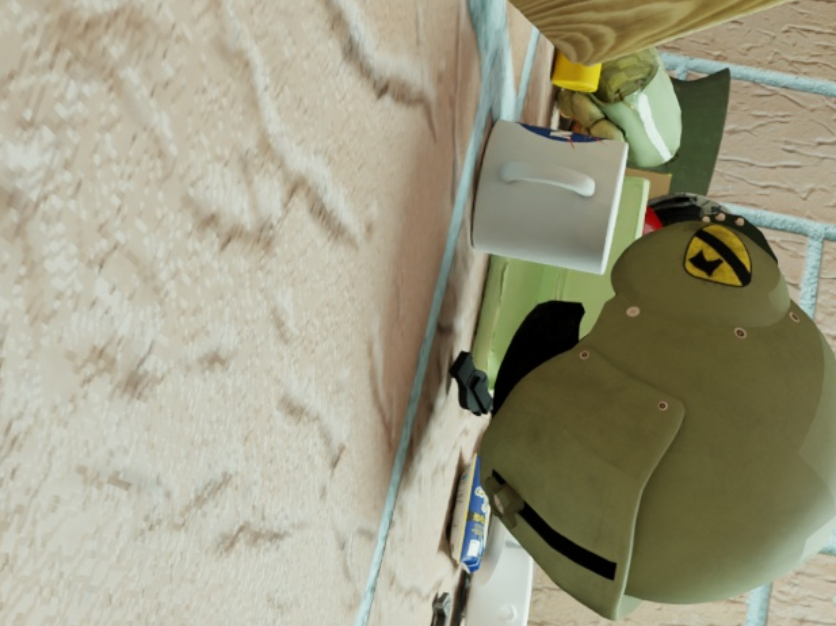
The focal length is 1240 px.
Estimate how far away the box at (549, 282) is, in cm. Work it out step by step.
Endpoints: (645, 177), (489, 393)
Actual span ≈ 20.4 cm
Apparent span = √((645 - 489)² + (393 - 177)²) = 266 px
Depth = focal length × actual span / apparent span = 1240 × 20.4 / 266 = 95.1 cm
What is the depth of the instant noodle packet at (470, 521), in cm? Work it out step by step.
Endpoints: (478, 457), (462, 570)
Actual span ≈ 9.6 cm
Apparent span = √((478 - 462)² + (570 - 457)²) = 114 px
Depth = focal length × actual span / apparent span = 1240 × 9.6 / 114 = 104.4 cm
